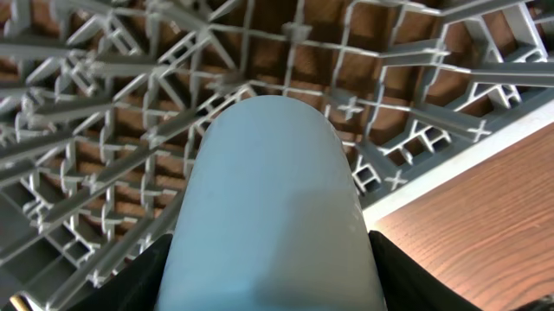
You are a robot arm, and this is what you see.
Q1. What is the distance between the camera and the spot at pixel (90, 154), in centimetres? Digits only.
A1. 26.4

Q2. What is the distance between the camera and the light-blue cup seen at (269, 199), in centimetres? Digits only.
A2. 7.5

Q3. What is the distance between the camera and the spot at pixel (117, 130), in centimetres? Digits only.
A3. 25.6

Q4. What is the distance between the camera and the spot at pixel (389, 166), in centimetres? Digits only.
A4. 17.9

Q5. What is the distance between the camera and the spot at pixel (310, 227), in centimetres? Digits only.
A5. 7.0

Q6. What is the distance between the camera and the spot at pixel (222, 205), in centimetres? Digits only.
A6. 7.6

